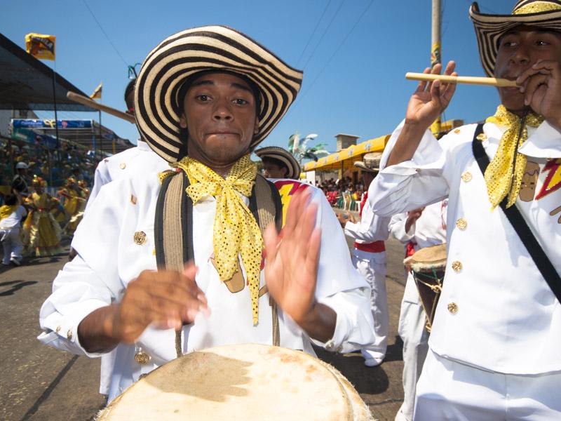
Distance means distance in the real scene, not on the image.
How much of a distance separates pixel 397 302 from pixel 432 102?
13.6ft

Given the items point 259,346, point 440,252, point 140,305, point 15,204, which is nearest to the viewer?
point 140,305

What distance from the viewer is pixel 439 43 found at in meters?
9.09

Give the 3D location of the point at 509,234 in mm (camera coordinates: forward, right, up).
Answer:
(1480, 946, -100)

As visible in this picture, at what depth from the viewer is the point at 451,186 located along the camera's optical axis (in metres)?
1.74

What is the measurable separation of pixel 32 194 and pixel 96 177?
7.17 m

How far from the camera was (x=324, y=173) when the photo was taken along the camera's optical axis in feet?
119

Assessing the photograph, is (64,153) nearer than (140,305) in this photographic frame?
No

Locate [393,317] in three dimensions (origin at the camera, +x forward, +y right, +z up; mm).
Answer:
(4737, 1486, -1412)

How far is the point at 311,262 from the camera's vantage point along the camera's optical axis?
3.29 ft

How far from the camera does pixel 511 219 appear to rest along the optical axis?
4.86 ft

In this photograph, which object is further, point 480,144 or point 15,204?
point 15,204

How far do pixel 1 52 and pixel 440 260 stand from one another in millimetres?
13592

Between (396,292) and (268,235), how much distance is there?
492cm

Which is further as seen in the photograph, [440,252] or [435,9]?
[435,9]

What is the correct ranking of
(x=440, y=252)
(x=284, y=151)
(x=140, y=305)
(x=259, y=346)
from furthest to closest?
(x=284, y=151) → (x=440, y=252) → (x=259, y=346) → (x=140, y=305)

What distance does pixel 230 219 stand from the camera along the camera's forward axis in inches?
50.9

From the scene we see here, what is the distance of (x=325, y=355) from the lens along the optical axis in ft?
11.8

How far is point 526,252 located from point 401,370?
2.42 metres

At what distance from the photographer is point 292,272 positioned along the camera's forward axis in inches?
41.1

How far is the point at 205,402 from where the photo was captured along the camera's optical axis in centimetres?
96

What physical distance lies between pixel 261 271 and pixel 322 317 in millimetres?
297

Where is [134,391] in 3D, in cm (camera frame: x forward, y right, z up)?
(98, -39, -49)
